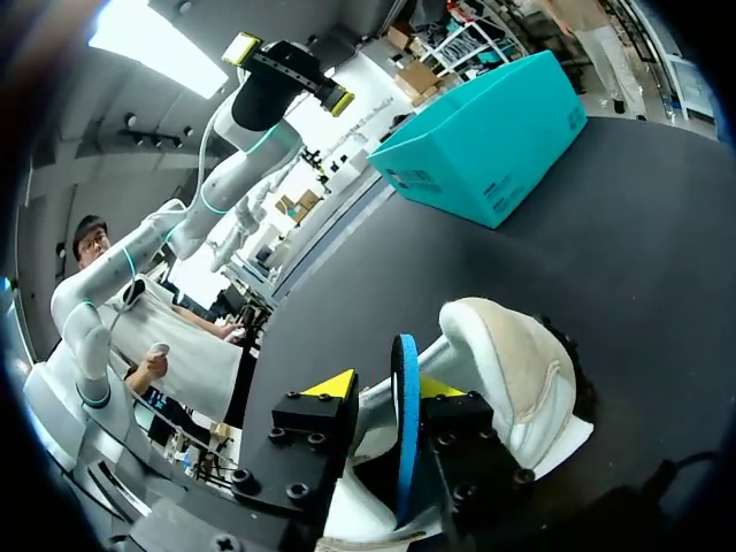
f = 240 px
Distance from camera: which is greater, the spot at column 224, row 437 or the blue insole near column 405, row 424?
the spot at column 224, row 437
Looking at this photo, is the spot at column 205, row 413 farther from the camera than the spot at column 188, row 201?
no
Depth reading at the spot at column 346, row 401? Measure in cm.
8.7 centimeters
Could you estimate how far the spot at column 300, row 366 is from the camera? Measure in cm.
42.1 centimeters
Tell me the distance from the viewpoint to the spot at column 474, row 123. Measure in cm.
20.3 centimeters
